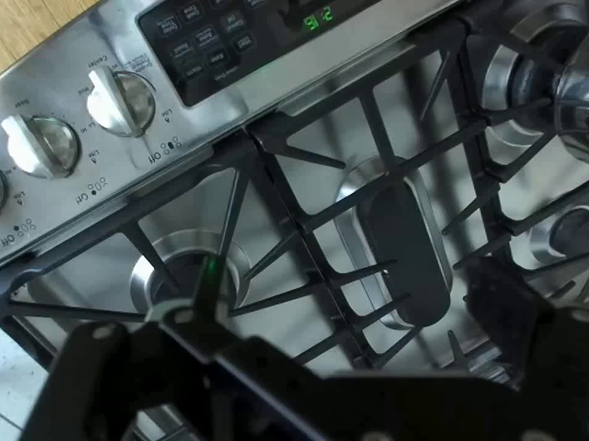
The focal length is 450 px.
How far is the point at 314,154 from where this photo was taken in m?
0.406

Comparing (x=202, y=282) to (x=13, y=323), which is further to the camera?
(x=13, y=323)

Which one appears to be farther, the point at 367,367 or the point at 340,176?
the point at 367,367

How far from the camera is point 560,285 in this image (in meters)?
0.634

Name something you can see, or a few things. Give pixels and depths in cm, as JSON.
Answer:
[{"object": "stove", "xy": [263, 89], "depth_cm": 34.7}]

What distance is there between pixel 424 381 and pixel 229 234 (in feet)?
1.104

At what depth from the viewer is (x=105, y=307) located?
0.436m

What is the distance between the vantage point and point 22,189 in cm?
33.5

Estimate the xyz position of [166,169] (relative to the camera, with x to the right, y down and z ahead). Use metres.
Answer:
(-0.104, -0.041, 0.358)

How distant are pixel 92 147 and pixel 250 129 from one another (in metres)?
0.125

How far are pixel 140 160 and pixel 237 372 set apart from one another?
289 millimetres

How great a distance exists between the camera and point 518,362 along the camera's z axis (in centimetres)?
13.6

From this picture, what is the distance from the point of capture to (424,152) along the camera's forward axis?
1.490 ft

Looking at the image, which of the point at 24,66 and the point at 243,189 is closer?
the point at 24,66

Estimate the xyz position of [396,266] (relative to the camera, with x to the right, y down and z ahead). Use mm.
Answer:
(114, 52, 519)

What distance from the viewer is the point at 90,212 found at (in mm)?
358

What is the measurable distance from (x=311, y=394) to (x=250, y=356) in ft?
0.053

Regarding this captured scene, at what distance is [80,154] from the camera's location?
33.3 centimetres
